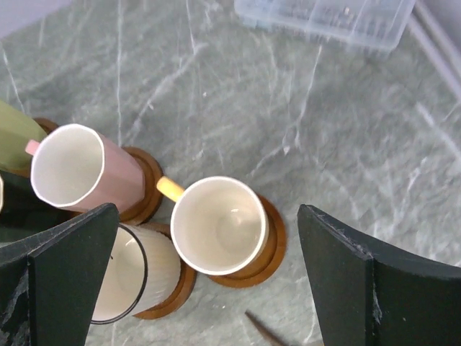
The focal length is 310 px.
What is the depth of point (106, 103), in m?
0.454
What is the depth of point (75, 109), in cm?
46.4
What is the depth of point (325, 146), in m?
0.366
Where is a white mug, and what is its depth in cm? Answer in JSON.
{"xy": [219, 226], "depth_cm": 36.6}
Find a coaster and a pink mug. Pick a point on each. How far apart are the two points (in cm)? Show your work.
Coaster: pixel (172, 303), depth ≈ 35.1 cm
Pink mug: pixel (87, 174), depth ≈ 36.4 cm
Difference in the image plane ≈ 17.6 cm
Depth difference = 36.4 - 35.1 = 1.3 cm
Straight-line distance = √(difference in the image plane² + depth difference²) = √(17.6² + 1.3²) = 17.6 cm
